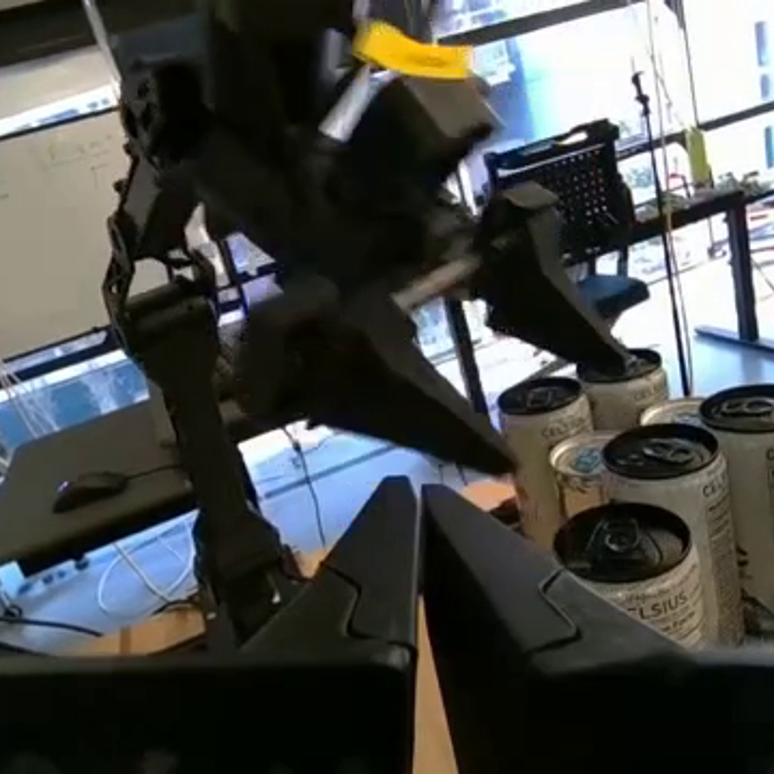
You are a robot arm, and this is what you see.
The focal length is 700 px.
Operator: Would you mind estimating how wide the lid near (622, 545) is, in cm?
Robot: about 5.4 cm
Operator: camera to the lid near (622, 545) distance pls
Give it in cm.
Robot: about 28.6 cm
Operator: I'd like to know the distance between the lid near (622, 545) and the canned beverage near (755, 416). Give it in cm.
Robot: about 11.5 cm
